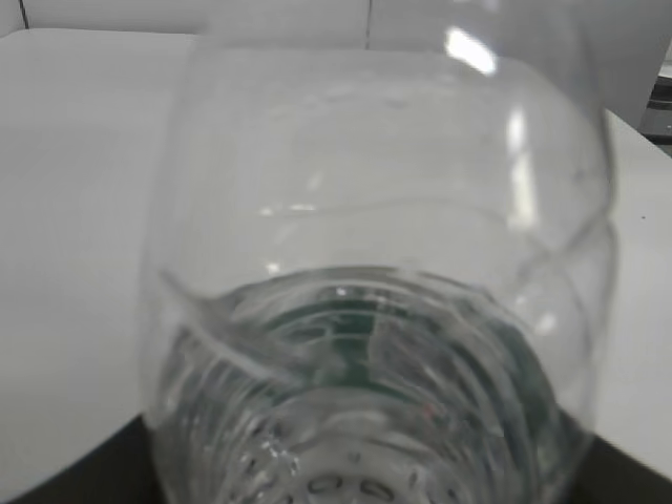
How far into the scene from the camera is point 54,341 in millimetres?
204

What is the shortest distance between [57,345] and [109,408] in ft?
0.134

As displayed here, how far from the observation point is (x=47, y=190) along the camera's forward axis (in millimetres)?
299

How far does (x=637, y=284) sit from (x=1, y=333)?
0.284 meters

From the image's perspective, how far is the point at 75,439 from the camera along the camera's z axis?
0.561 feet

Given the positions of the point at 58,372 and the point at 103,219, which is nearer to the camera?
the point at 58,372

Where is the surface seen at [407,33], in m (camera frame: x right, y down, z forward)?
(0.070, -0.197, 0.507)

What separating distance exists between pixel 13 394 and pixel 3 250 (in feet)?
0.313

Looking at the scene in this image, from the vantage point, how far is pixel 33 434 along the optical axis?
6.75 inches

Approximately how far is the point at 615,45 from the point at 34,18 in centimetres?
63.1

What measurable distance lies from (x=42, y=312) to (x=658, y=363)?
0.829ft

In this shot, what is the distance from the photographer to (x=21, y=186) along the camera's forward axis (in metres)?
0.303

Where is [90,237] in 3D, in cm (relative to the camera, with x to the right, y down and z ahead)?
(-12.4, 0.2, 26.2)

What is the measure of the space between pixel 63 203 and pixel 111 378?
5.47 inches

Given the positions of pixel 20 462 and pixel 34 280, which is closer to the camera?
pixel 20 462

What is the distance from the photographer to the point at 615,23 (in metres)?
0.526

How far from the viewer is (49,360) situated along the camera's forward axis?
0.645 ft

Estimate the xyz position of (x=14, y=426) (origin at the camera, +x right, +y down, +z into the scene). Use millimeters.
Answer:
(-107, 64, 173)

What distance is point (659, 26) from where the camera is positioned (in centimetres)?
53.0

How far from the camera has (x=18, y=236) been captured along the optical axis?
26.1 centimetres
